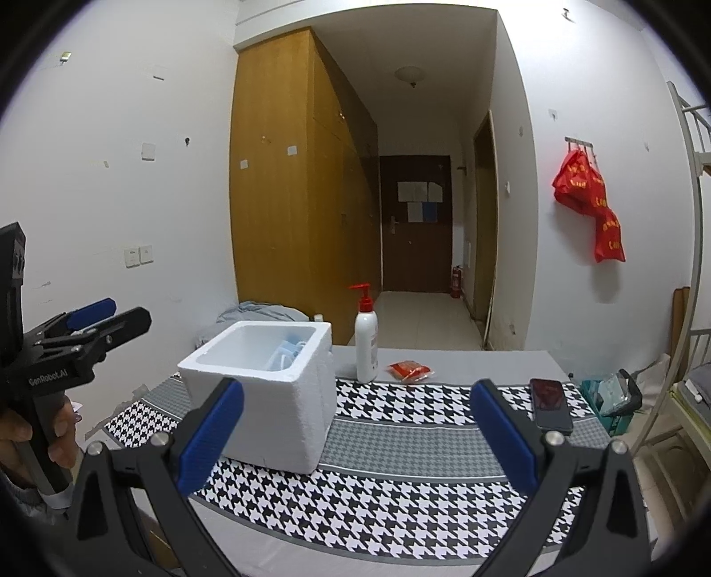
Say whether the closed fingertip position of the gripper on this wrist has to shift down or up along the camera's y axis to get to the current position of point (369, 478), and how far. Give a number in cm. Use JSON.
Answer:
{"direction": "down", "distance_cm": 19.8}

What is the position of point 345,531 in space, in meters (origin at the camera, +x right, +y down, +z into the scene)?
(-0.011, 0.260, 0.226)

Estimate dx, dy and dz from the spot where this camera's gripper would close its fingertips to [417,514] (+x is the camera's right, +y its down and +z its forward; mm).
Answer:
(72, 215, 113)

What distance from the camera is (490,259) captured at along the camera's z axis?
2.569 meters

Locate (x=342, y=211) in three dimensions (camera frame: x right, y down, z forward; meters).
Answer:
(-0.109, -0.743, 2.151)

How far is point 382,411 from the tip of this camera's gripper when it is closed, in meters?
0.357

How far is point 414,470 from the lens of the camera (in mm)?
314

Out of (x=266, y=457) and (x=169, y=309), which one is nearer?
(x=266, y=457)

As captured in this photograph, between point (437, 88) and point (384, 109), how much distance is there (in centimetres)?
90.9

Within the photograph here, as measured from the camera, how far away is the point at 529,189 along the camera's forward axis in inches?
46.56

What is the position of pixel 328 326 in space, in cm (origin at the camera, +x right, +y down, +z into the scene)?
(-4.2, 3.7, 41.6)

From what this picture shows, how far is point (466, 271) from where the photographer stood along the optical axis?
3339mm

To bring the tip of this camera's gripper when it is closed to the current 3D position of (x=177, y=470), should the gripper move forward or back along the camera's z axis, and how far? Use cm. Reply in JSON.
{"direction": "back", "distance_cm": 7.4}

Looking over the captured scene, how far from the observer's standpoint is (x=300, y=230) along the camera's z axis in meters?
1.547

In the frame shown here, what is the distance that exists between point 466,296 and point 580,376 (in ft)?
7.124

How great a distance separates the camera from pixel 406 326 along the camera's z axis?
9.194 ft

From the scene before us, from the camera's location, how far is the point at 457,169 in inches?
125.37

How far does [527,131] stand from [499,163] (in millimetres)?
641

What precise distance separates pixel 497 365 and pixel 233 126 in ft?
6.514

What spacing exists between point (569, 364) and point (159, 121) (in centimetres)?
267.9

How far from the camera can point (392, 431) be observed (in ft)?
1.301

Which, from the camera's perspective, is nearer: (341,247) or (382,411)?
(382,411)

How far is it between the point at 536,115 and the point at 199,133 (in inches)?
74.72

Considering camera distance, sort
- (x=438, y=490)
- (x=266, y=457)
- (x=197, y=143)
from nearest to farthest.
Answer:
(x=438, y=490) → (x=266, y=457) → (x=197, y=143)

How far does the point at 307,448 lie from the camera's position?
29.6 cm

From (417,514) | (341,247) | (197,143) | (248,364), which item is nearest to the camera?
(417,514)

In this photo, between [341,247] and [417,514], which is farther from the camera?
[341,247]
